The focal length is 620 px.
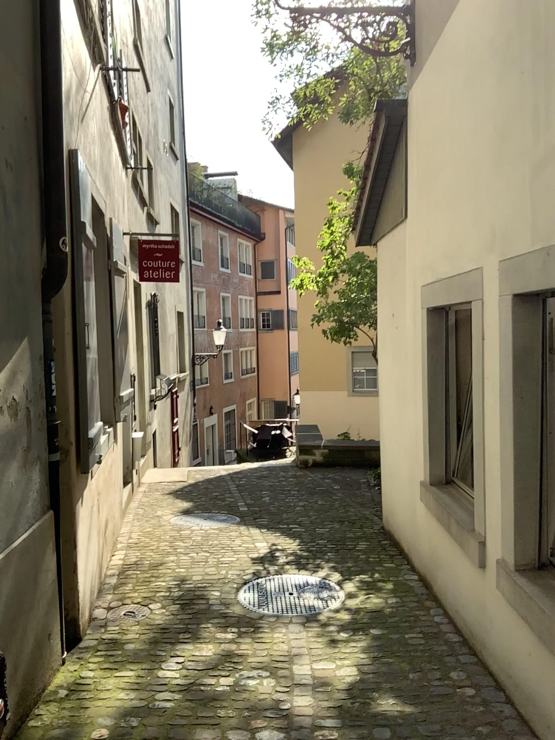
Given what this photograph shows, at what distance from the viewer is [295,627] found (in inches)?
140

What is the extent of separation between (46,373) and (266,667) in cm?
182

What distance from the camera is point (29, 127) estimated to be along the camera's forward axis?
2.83 meters

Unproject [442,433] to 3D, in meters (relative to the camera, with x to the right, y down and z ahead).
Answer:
(1.12, 0.45, 4.20)

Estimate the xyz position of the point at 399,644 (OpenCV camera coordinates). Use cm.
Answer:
(64, 147, 328)

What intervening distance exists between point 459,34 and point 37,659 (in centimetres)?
367

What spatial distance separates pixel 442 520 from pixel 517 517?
46.5 inches

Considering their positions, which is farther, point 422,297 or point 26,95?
point 422,297

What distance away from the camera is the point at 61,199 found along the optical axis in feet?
10.1

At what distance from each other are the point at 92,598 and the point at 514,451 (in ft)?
9.38

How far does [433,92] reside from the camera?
3797 millimetres

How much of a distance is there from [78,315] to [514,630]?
8.70 feet

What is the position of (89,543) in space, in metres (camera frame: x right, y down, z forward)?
(-1.20, 1.12, 3.92)

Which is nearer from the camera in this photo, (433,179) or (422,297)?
(433,179)

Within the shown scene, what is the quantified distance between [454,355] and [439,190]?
3.61 feet

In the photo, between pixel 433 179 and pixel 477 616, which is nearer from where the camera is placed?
pixel 477 616

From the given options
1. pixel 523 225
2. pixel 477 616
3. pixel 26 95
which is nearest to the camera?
pixel 523 225

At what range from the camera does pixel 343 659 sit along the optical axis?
311 centimetres

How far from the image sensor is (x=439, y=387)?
13.8 feet

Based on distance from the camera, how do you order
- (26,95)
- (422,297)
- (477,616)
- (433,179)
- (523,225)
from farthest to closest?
(422,297) > (433,179) > (477,616) > (26,95) > (523,225)

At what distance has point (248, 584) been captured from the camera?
4332 millimetres

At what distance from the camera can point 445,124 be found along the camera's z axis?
3.49 meters

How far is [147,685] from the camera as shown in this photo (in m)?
2.85
